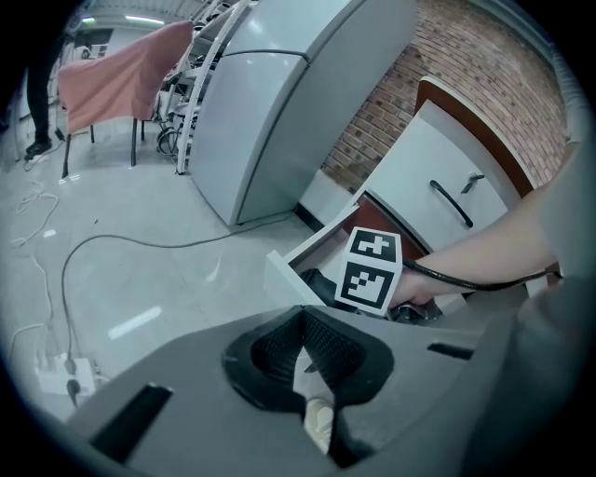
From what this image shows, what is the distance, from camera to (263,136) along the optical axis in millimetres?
358

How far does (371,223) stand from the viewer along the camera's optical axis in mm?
343

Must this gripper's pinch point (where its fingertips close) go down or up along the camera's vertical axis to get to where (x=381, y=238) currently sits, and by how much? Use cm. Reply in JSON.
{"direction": "up", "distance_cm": 5.1}

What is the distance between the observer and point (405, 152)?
0.706 feet

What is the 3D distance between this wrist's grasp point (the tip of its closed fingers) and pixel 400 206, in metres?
0.267

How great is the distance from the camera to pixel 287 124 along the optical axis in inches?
15.35

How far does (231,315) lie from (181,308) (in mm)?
152

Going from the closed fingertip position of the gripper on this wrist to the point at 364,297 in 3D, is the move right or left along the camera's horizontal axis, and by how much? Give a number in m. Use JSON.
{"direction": "right", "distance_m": 0.068}

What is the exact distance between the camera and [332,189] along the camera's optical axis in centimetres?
85.7

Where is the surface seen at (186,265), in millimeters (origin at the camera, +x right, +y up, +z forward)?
(-381, -96, 401)

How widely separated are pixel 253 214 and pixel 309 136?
43.7 centimetres

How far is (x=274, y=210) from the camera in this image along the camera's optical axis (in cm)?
79.3

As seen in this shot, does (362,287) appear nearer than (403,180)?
Yes

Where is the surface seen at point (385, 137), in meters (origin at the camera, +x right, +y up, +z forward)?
(0.490, 0.566, 0.624)

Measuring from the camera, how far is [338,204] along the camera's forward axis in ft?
2.831

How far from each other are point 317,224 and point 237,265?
60.0cm

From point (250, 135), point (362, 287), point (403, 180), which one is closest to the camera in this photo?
point (362, 287)

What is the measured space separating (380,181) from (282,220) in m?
0.668

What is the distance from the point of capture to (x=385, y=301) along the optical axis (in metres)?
0.134

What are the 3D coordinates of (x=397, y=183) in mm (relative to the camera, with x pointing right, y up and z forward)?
(198, 107, 239)

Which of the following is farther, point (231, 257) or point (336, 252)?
point (231, 257)

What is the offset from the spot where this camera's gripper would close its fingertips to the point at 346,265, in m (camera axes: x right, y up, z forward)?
(0.046, 0.022, 0.041)

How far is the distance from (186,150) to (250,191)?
0.603 meters

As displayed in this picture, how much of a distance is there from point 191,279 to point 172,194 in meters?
0.484

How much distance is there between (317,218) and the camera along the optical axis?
3.089 ft

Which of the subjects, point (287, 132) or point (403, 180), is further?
point (287, 132)

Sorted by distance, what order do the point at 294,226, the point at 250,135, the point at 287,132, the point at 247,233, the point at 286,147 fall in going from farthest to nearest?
the point at 294,226 > the point at 247,233 > the point at 286,147 > the point at 287,132 > the point at 250,135
